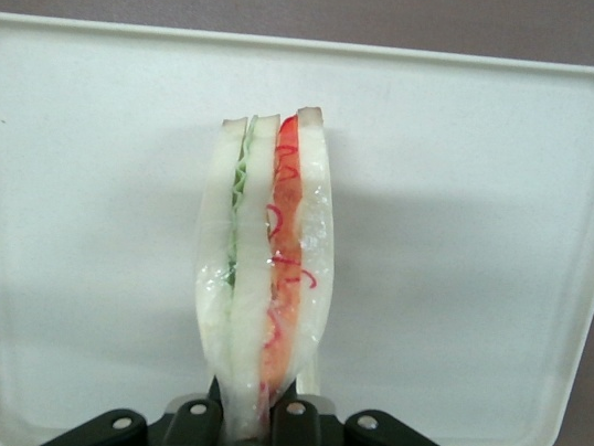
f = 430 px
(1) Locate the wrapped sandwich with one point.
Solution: (264, 266)
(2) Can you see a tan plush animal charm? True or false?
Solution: False.
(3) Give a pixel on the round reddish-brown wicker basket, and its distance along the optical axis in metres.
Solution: No round reddish-brown wicker basket in view.
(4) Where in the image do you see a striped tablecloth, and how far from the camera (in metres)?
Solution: Not in frame.
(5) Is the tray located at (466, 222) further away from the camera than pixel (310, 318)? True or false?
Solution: True.
